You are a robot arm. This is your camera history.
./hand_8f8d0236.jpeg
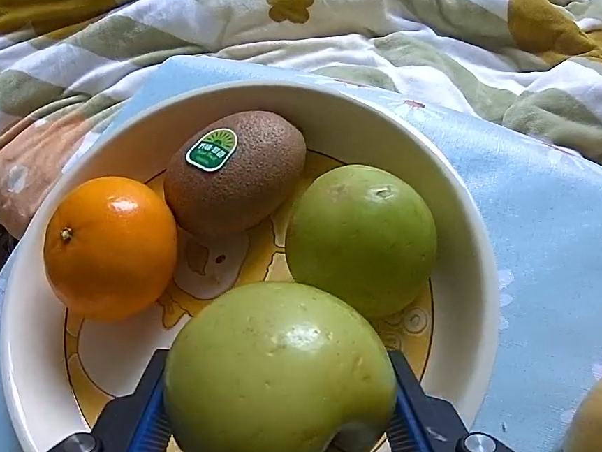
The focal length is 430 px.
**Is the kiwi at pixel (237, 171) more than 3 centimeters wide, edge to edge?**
Yes.

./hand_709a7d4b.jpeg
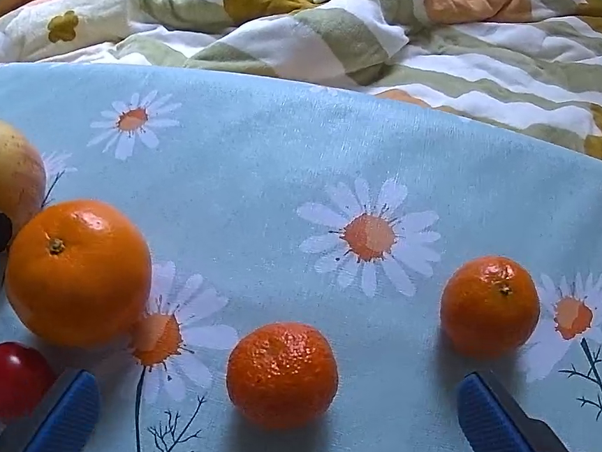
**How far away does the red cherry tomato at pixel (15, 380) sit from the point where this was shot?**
13.2 centimeters.

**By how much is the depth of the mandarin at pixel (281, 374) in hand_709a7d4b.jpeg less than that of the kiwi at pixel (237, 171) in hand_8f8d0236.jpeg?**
3.8 centimeters.

